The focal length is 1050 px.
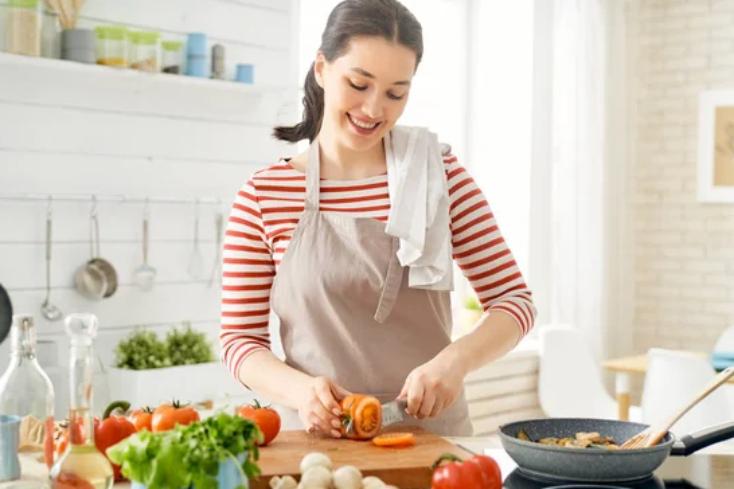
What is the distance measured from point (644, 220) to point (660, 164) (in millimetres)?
350

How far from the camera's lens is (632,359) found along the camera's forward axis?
15.5 feet

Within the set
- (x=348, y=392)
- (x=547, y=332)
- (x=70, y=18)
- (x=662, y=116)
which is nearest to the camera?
(x=348, y=392)

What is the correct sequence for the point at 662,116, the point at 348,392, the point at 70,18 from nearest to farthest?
the point at 348,392
the point at 70,18
the point at 662,116

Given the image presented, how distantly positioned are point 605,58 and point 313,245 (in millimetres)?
4151

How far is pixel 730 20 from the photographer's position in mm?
5994

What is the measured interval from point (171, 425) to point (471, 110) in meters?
4.34

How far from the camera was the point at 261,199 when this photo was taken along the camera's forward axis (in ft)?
7.06

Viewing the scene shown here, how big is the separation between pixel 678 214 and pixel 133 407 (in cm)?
383

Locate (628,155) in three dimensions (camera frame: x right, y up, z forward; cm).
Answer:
(152, 52, 614)

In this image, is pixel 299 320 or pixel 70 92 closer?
pixel 299 320

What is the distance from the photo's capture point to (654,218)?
248 inches

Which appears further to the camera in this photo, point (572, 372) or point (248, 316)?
point (572, 372)

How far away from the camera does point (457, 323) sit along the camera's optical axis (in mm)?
5467

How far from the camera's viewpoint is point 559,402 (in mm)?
5261

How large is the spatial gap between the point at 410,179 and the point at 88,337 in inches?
34.7

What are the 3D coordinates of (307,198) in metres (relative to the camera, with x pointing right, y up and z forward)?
(-0.12, 0.09, 2.16)

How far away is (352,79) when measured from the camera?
2.02 m

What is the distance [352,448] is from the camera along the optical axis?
1.77m

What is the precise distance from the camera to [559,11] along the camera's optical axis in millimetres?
5707

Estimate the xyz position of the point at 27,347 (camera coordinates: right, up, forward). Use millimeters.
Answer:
(-502, -152, 1560)

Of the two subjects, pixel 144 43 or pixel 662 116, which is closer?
pixel 144 43

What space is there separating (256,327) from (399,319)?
0.96ft
